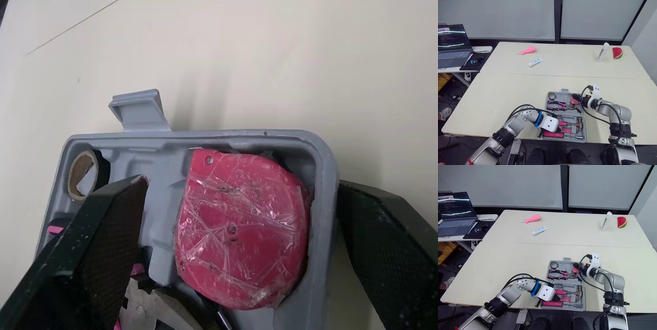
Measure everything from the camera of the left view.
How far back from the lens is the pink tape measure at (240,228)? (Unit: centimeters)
10.0

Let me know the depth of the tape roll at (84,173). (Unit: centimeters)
19.9

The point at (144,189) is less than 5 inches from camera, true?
Yes

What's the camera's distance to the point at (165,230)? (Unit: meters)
0.142

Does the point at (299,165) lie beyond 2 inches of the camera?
Yes

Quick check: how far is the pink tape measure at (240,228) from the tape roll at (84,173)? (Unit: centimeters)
14.7

